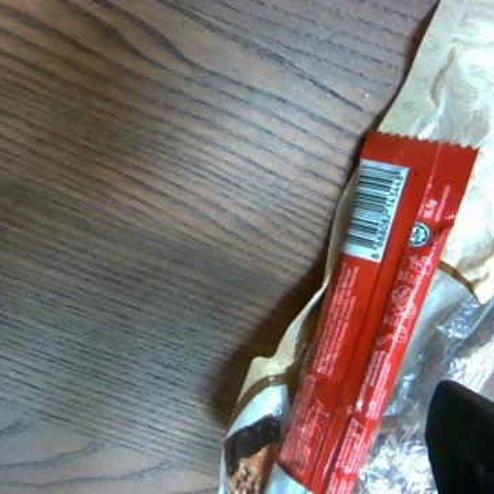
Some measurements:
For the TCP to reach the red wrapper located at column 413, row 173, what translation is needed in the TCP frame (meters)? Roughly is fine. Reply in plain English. Move the gripper 0.07 m right, 0.03 m up and 0.07 m forward.
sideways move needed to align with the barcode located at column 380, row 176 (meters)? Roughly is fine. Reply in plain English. 0.07 m right, roughly.
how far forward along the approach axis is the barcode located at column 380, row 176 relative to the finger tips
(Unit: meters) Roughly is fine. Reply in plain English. 0.07 m or so.
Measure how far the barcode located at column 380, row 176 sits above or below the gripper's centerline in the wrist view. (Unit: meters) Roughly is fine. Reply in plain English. That's 0.03 m up, gripper frame.
